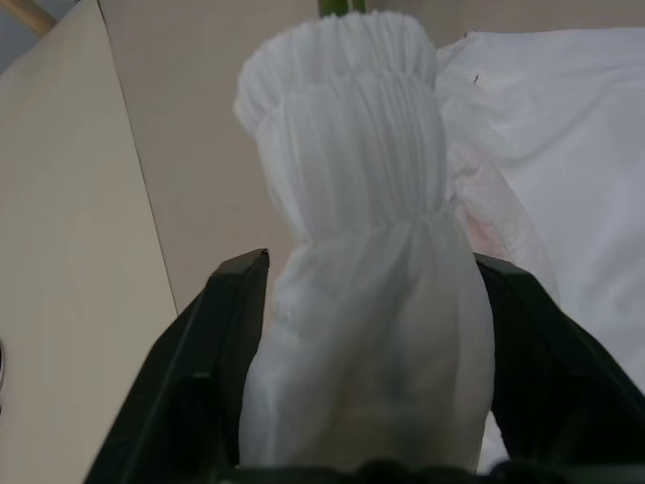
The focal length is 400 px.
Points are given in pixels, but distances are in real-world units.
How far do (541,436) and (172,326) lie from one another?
6.3cm

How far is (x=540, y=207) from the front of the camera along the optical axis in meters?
0.20

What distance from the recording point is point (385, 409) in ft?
0.21

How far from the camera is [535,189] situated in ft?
0.65

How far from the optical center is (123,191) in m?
0.35

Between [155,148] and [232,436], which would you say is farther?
[155,148]

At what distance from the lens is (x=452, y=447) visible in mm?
65

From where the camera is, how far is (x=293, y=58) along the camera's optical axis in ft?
0.22

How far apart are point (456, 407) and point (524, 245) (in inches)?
5.94

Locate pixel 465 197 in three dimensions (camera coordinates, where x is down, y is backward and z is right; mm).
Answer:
(-25, -208, 76)

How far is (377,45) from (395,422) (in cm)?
6.4

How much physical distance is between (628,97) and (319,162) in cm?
21.1

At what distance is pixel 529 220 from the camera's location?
0.641 feet

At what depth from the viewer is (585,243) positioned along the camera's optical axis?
0.18 metres

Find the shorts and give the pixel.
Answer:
(353,253)

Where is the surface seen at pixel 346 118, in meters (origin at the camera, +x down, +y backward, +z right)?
(-0.020, -0.065, 0.004)

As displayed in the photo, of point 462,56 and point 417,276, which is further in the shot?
point 462,56

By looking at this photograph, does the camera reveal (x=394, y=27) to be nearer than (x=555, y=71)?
Yes
